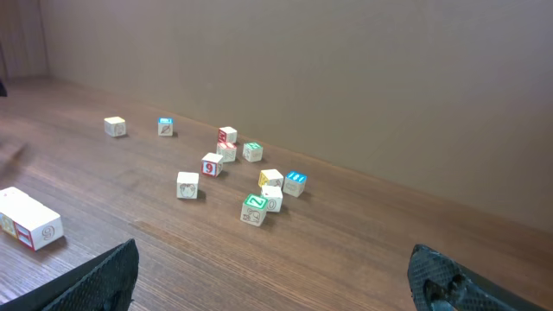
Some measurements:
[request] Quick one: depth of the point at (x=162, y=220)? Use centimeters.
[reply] 36.9 centimeters
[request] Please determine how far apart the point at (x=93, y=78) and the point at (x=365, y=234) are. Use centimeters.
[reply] 85.1 centimeters
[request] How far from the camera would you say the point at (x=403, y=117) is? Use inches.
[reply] 21.7 inches
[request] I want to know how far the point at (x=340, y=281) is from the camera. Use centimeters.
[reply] 33.1 centimeters
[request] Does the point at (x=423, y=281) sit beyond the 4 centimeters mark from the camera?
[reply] yep
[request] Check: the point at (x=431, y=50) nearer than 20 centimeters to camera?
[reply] nope
